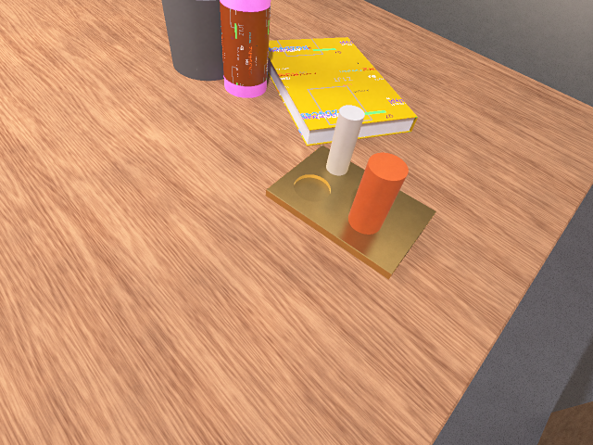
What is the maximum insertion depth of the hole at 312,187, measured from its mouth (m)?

0.004 meters

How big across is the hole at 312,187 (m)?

0.035 meters

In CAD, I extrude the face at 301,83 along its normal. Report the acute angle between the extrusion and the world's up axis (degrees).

0°

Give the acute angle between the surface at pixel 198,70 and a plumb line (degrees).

1°

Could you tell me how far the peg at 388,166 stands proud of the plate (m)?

0.065 meters

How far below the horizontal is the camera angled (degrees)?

51°

